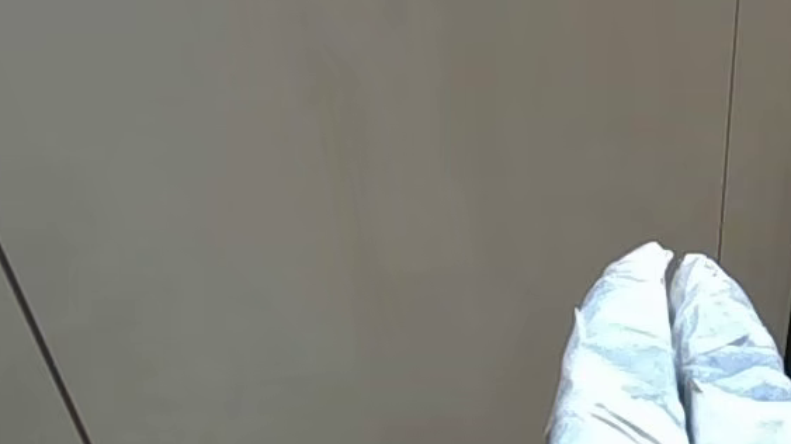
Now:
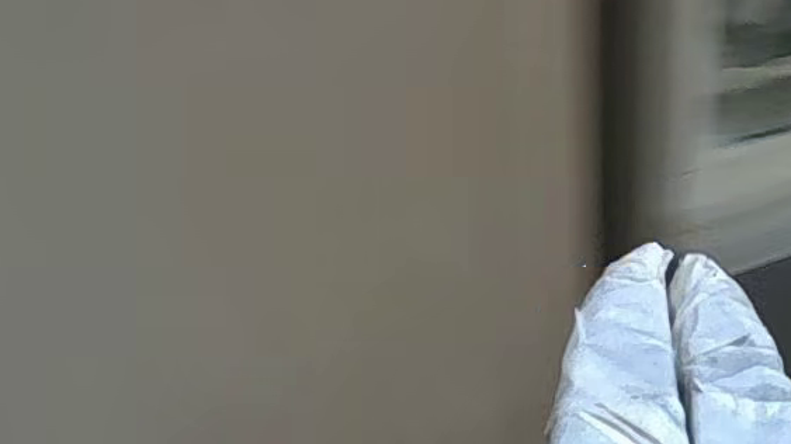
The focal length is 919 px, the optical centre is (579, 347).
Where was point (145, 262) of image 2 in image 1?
[425, 169]
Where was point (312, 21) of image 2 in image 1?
out of view
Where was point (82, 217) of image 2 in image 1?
[384, 124]
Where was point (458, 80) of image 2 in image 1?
[710, 35]
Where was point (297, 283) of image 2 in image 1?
[543, 204]
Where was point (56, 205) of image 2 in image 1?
[366, 112]
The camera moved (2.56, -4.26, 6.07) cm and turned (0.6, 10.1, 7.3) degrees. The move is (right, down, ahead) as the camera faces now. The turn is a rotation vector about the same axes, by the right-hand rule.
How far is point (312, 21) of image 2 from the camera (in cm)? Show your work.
In image 1: out of view, so can't triangulate
Depth ≈ 48.2 cm
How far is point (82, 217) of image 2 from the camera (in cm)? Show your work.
In image 1: (384, 124)
Lens distortion: small
With the camera's turn undone = (384, 124) rotated by (-0.6, -10.1, -7.3) degrees = (179, 160)
Parallax in x = 179 - 82 = 97 px
Pixels from centre = 179 - 579 = -400 px
Depth = (focal length · move right - pixels from centre · move ahead) / parallax = (919 · 2.56 - (-400) · 6.07) / 97 = (2352.64 - (-2428)) / 97 = 4780.64 / 97 = 49.3 cm
